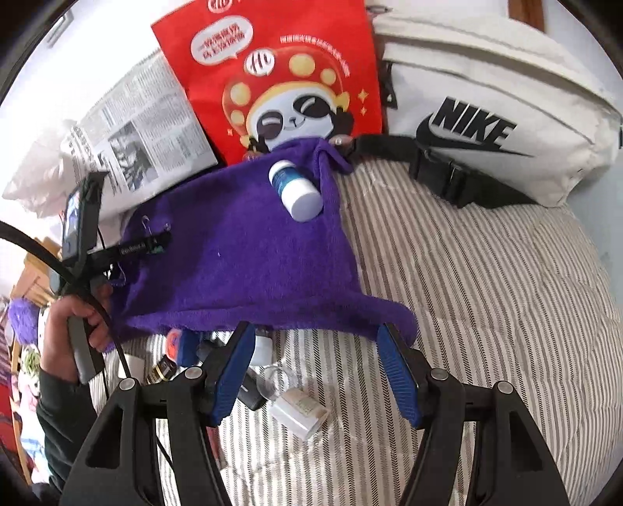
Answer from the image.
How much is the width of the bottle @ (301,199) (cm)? about 3.4 centimeters
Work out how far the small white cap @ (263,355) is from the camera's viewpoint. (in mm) about 169 millimeters
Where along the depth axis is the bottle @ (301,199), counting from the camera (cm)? about 22.0 centimeters
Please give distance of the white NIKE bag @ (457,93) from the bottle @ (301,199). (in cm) about 20.2 centimeters
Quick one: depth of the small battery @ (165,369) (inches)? about 7.3 inches
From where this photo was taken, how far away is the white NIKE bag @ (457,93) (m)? about 0.166 meters
